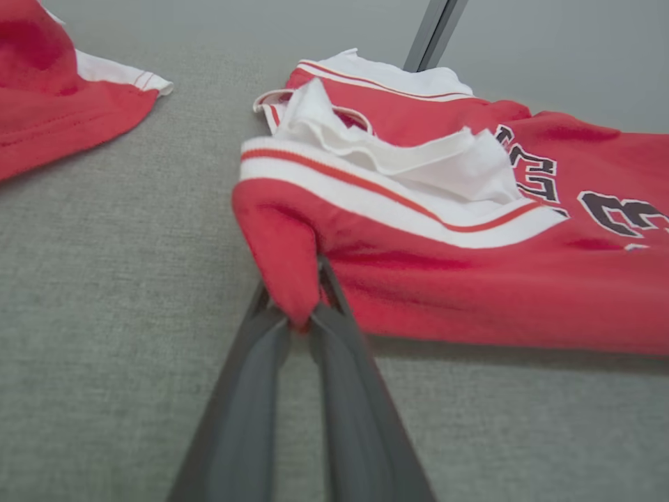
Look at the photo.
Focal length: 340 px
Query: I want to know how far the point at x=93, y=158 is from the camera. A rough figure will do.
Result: 0.15 m
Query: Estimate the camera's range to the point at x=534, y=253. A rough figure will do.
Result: 0.15 m
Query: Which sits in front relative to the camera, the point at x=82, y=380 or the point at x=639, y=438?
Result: the point at x=82, y=380
